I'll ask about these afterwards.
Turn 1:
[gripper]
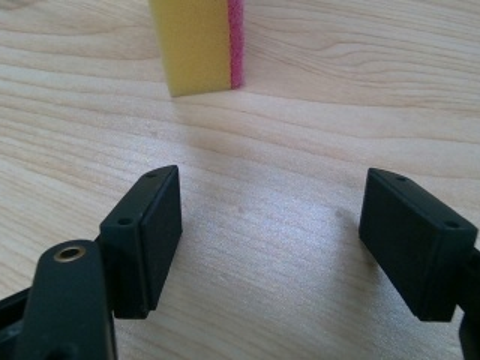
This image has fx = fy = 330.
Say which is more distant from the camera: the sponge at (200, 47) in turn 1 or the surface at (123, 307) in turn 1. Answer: the sponge at (200, 47) in turn 1
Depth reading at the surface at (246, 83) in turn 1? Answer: 0.140 meters
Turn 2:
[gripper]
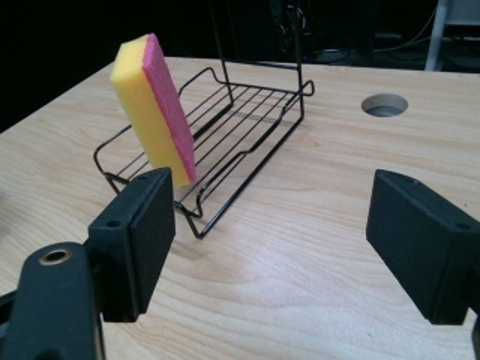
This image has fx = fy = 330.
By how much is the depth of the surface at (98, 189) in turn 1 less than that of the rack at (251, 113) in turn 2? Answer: 0.297 meters
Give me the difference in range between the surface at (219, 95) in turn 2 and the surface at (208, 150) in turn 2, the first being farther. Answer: 0.089 meters
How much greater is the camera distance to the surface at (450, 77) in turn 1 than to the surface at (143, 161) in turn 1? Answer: 0.020 meters
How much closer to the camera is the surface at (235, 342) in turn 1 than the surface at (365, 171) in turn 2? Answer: 0.207 meters
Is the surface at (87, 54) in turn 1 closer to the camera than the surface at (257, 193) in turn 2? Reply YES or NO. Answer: YES
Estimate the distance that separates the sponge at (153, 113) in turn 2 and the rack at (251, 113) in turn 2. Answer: 0.198 meters
